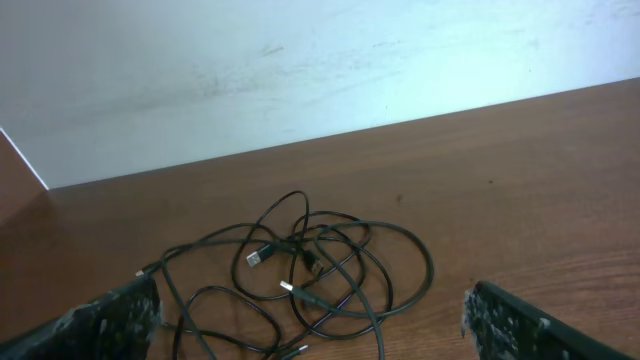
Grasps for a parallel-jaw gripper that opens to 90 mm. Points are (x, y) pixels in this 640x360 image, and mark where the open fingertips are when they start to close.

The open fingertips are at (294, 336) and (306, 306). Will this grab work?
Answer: No

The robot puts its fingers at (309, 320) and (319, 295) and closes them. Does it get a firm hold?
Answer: Yes

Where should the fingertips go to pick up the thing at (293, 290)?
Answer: [[307, 321], [320, 294]]

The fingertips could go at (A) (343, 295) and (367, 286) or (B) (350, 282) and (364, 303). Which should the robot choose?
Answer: A

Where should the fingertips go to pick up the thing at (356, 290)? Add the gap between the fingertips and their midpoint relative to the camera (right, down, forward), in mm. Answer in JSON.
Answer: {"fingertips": [[343, 298], [370, 286]], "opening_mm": 27, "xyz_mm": [33, 102, 297]}

